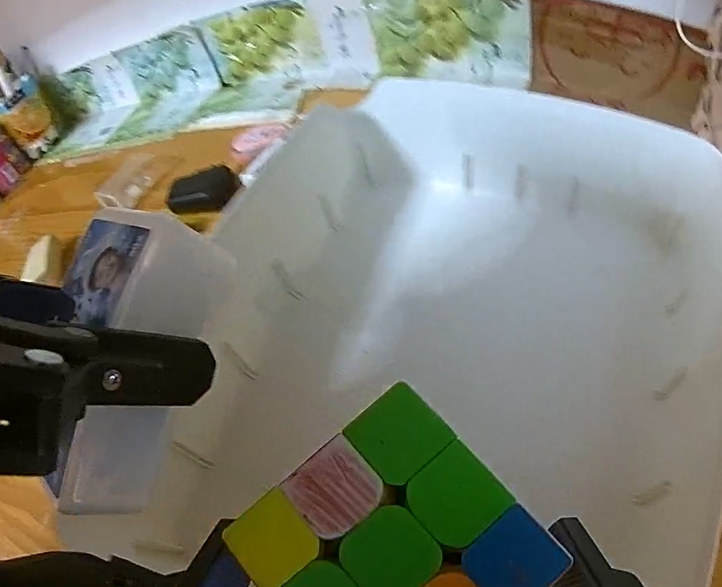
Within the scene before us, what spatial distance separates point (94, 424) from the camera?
0.357 ft

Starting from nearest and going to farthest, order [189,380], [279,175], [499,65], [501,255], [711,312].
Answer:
1. [189,380]
2. [711,312]
3. [279,175]
4. [501,255]
5. [499,65]

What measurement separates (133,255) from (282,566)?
0.286ft

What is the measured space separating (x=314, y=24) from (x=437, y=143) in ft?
0.828

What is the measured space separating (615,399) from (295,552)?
0.648 ft

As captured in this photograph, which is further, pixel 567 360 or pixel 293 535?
pixel 567 360

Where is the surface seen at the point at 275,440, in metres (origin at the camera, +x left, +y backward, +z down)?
(0.047, -0.245, 0.078)

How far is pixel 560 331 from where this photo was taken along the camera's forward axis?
0.813 feet

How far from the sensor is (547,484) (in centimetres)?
19.9

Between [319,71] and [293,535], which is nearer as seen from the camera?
[293,535]

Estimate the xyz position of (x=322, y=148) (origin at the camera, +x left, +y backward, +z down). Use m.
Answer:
(0.025, -0.289, -0.092)

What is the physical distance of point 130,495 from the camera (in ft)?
0.396

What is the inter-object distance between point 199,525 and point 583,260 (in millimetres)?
275

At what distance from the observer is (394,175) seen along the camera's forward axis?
0.339 metres

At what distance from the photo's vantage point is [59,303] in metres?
0.139

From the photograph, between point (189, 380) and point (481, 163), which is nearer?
point (189, 380)

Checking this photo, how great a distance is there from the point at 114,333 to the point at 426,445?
75mm

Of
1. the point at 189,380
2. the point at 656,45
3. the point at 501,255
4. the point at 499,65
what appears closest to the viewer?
the point at 189,380

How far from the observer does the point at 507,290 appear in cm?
27.2

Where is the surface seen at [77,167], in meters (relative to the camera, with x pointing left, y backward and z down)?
(0.381, -0.548, -0.192)

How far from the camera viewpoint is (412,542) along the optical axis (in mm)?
81

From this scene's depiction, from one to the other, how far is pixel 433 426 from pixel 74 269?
0.128 metres

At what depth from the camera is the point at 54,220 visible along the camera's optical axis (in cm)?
47.8
